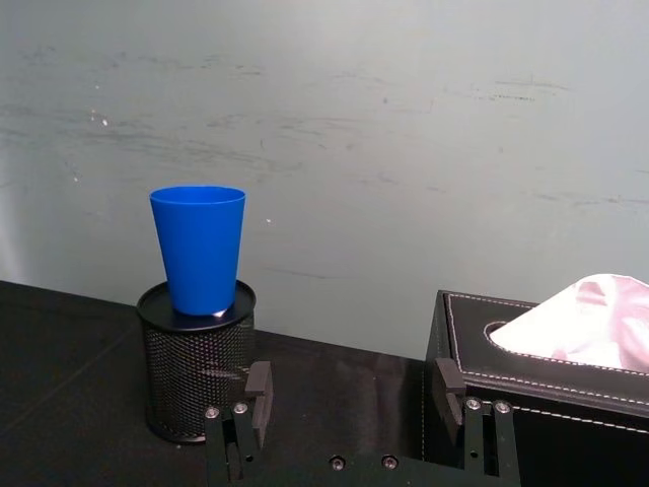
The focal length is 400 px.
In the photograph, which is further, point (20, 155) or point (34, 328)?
point (20, 155)

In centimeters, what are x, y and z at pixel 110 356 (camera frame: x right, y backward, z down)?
(-20.5, -38.0, 10.8)

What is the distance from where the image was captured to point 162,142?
2.299ft

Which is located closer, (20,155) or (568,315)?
(568,315)

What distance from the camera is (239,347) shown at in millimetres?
284

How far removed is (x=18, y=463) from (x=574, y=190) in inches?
26.11

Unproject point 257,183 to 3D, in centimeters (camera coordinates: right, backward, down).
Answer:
(-11.3, -67.7, -10.3)

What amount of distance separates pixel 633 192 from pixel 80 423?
26.76 inches

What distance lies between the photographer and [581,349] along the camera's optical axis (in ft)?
0.85

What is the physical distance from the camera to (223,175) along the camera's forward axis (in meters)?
0.69

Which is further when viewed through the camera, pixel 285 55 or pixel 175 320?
pixel 285 55

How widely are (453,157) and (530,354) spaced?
1.246 ft

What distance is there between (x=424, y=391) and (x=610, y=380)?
15.2 centimetres

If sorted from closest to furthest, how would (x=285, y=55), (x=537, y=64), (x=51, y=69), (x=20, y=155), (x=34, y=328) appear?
(x=34, y=328), (x=537, y=64), (x=285, y=55), (x=51, y=69), (x=20, y=155)

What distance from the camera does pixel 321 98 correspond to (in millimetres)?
606

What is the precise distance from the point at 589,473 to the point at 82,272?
3.015ft

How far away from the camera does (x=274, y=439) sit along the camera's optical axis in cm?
30.0

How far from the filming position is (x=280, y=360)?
15.40 inches

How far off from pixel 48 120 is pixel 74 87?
0.10 metres

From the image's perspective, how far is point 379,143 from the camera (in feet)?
1.98

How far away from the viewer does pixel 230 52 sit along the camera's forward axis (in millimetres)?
620

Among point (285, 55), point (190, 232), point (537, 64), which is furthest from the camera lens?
point (285, 55)

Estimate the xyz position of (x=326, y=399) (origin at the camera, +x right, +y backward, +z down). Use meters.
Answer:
(0.002, -0.344, 0.134)
